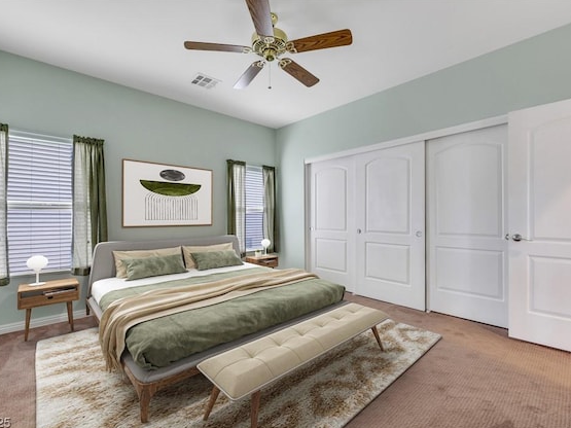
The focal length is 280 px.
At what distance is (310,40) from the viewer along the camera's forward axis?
85.8 inches

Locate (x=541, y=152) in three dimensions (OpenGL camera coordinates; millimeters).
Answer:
(2403, 574, -2675)

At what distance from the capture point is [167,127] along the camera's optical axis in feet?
13.6

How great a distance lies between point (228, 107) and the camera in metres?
4.52

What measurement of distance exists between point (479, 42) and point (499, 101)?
0.64 meters

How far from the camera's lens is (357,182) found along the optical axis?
14.4ft

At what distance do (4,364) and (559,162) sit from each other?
5.16 metres

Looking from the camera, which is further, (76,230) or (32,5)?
(76,230)

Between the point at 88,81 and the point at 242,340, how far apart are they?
11.9ft

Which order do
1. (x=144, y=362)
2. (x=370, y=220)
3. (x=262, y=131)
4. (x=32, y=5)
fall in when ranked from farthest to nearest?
1. (x=262, y=131)
2. (x=370, y=220)
3. (x=32, y=5)
4. (x=144, y=362)

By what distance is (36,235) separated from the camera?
10.2 feet

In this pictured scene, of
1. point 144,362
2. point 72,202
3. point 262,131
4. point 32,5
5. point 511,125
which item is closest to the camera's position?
point 144,362

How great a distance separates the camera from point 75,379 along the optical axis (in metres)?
2.12

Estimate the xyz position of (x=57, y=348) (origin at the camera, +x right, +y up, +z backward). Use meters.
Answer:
(-2.16, -1.27, -2.62)

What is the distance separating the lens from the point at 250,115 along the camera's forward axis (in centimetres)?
489

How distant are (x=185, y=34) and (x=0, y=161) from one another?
2331 mm

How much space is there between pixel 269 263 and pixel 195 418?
10.2 ft

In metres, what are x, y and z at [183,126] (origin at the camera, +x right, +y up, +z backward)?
(-1.57, 1.35, -4.31)

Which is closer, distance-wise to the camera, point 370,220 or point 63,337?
point 63,337

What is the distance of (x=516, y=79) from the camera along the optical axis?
2.97 metres

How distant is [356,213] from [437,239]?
47.3 inches

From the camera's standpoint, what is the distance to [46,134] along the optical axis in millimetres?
3193

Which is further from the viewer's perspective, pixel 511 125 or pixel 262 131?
pixel 262 131
